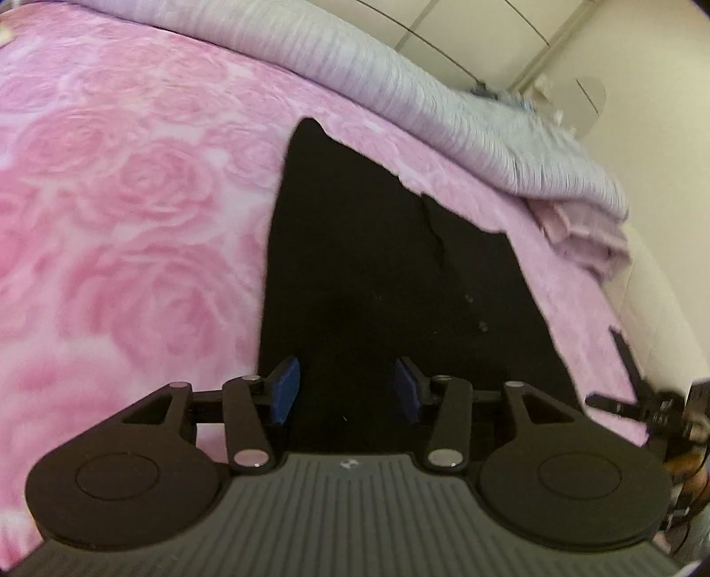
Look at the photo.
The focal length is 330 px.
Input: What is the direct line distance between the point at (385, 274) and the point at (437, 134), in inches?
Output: Estimated: 21.2 inches.
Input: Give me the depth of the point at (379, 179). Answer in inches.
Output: Depth: 16.4 inches.
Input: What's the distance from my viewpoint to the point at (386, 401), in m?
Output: Close to 0.190 metres.
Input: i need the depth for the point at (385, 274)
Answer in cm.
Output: The camera is 28.5 centimetres from the point at (385, 274).
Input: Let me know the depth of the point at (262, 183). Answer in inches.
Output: It's roughly 11.7 inches from the lens.
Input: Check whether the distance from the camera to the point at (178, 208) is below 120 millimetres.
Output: no
